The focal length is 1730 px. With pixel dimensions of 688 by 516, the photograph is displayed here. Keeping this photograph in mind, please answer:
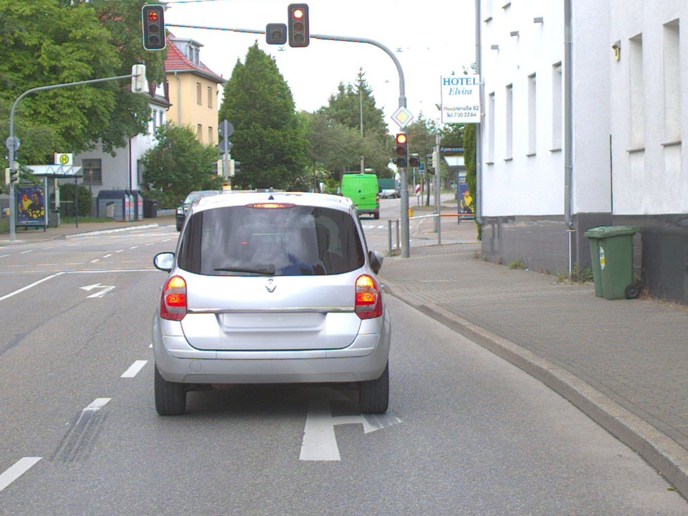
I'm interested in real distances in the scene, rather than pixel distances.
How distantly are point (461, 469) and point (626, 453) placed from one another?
122 cm

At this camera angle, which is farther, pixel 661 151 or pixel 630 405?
pixel 661 151

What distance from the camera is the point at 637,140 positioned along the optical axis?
23.6 meters

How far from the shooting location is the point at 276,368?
37.5 ft

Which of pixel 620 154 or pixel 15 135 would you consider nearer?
pixel 620 154

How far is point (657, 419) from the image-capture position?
11302 millimetres

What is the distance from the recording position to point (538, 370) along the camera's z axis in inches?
594

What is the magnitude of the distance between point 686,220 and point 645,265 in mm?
1411

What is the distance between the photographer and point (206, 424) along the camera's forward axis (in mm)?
11916

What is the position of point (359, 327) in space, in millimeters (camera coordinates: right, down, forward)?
(105, 455, 11497)

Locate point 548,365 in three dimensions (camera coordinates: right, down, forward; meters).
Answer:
(1.76, 0.92, 14.91)

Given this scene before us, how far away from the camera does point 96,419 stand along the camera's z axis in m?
12.2

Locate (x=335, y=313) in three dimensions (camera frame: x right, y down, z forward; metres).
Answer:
(-0.06, 0.36, 11.49)

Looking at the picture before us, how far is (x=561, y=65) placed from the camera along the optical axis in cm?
2937

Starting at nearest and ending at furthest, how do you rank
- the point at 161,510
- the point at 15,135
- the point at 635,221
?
the point at 161,510, the point at 635,221, the point at 15,135

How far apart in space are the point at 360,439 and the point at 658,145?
1279cm

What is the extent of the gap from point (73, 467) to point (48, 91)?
57.3 meters

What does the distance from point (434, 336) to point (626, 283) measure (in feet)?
12.4

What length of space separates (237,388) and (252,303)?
0.57 meters

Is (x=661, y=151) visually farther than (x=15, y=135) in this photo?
No

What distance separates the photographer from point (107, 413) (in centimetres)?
1254

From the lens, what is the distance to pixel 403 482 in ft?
31.3

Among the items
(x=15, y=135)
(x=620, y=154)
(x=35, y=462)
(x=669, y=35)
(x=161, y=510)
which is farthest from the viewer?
(x=15, y=135)
